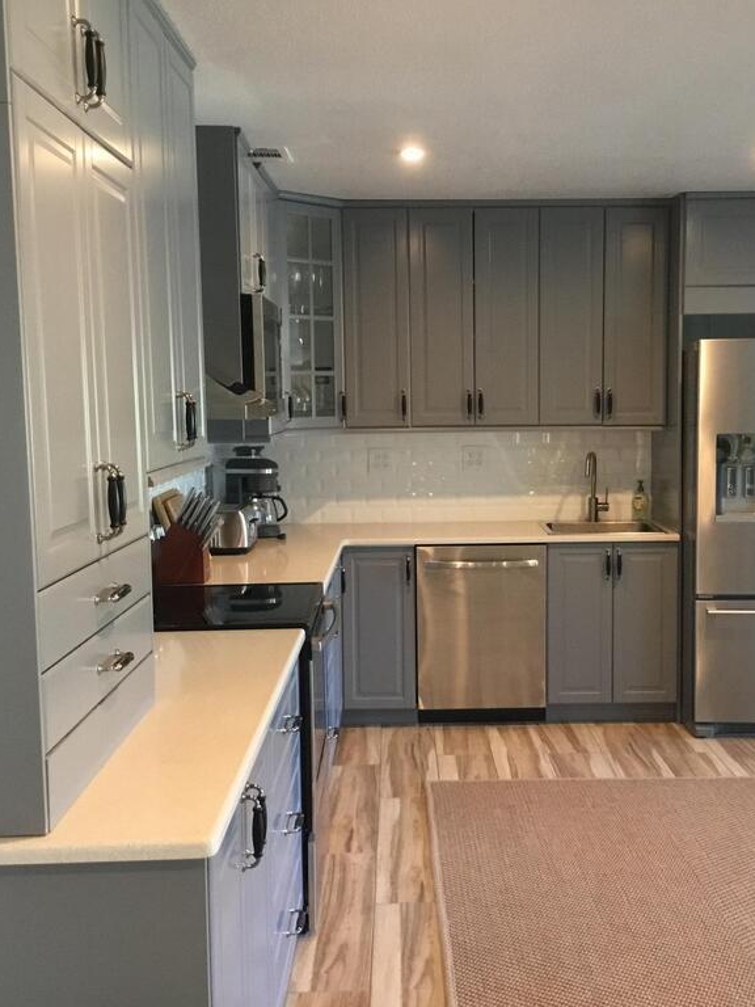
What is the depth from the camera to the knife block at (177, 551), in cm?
422.0
